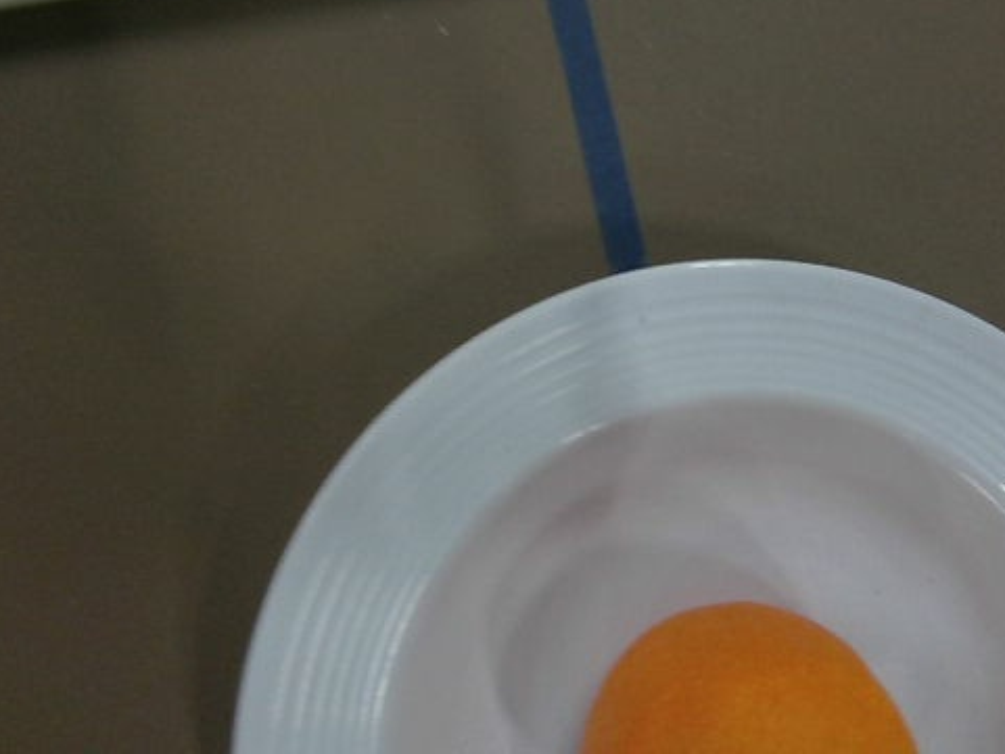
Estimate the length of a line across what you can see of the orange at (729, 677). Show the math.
Actual size ~ 5.8 cm
Edge pixels: (606, 677), (874, 677)
Size in pixels = 874 - 606 = 268 px
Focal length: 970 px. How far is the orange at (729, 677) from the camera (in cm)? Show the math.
Distance from the camera = focal length * actual size / size in pixels = 970 * 5.8 / 268 = 21.0 cm
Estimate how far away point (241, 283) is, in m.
0.239
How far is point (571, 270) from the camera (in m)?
0.242
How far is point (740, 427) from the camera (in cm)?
21.9
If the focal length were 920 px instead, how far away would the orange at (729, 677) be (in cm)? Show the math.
Distance from the camera = focal length * actual size / size in pixels = 920 * 5.8 / 268 = 19.9 cm
